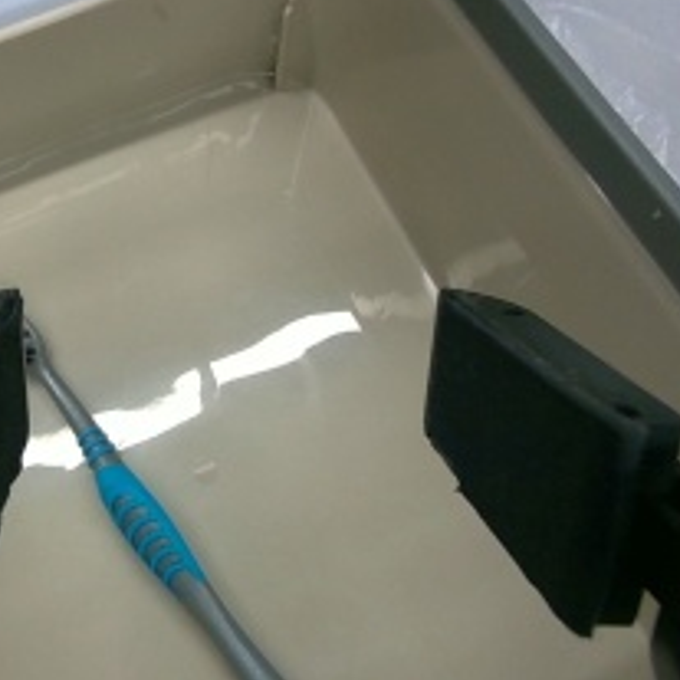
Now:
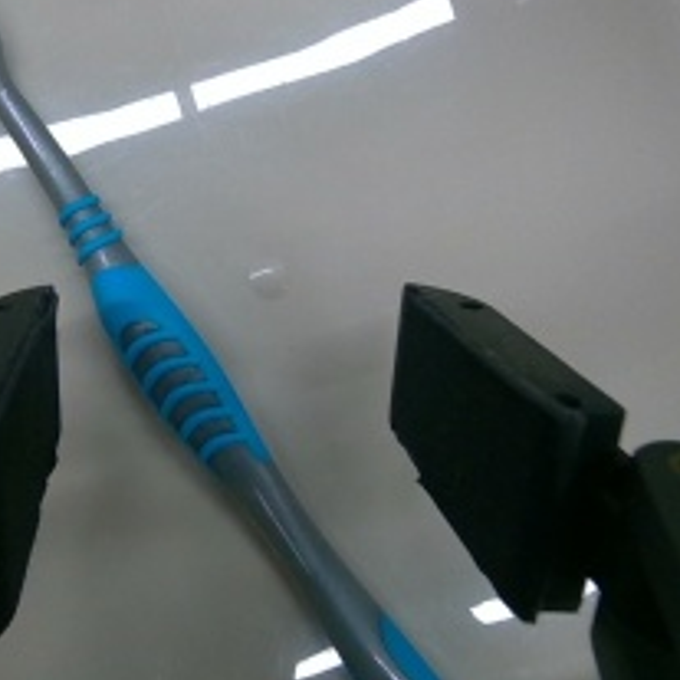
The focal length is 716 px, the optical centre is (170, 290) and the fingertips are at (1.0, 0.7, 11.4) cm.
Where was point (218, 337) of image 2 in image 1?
[176, 509]
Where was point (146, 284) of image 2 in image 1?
[126, 473]
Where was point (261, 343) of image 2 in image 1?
[203, 511]
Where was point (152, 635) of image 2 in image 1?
out of view
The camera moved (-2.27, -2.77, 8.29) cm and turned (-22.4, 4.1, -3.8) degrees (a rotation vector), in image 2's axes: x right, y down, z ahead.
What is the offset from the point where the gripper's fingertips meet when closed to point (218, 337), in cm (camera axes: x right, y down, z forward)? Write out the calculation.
Match in image 1: (176, 509)
Lens distortion: small
With the camera's turn undone = (176, 509) rotated by (22.4, -4.1, 3.8) degrees = (120, 221)
Shift in y = 221 - 337 = -116 px
Pixels from centre = 221 - 290 = -69 px
Depth = (focal length × move down - pixels from centre × move ahead) / shift = (716 × (-2.77) - (-69) × 8.29) / (-116) = (-1983.32 - (-572.01)) / (-116) = -1411.31 / (-116) = 12.2 cm
Right of the camera = (x - centre x) × depth / focal length = (218 - 170) × 12.2 / 716 = 0.8 cm
Down from the camera = (y - centre y) × depth / focal length = (337 - 290) × 12.2 / 716 = 0.8 cm
From the fingertips = (right, down, depth) - fingertips = (0.8, 0.8, 12.2) - (1.0, 0.7, 11.4) = (-0.2, 0.1, 0.8) cm
Between the fingers? maybe
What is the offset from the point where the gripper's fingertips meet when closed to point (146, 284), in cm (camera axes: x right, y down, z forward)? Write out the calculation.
Match in image 1: (126, 473)
Lens distortion: small
With the camera's turn undone = (126, 473) rotated by (22.4, -4.1, 3.8) degrees = (72, 184)
Shift in y = 184 - 284 = -100 px
Pixels from centre = 184 - 290 = -106 px
Depth = (focal length × move down - pixels from centre × move ahead) / shift = (716 × (-2.77) - (-106) × 8.29) / (-100) = (-1983.32 - (-878.74)) / (-100) = -1104.58 / (-100) = 11.0 cm
Right of the camera = (x - centre x) × depth / focal length = (146 - 170) × 11.0 / 716 = -0.4 cm
Down from the camera = (y - centre y) × depth / focal length = (284 - 290) × 11.0 / 716 = -0.1 cm
From the fingertips = (right, down, depth) - fingertips = (-0.4, -0.1, 11.0) - (1.0, 0.7, 11.4) = (-1.4, -0.8, -0.4) cm
Between the fingers? yes
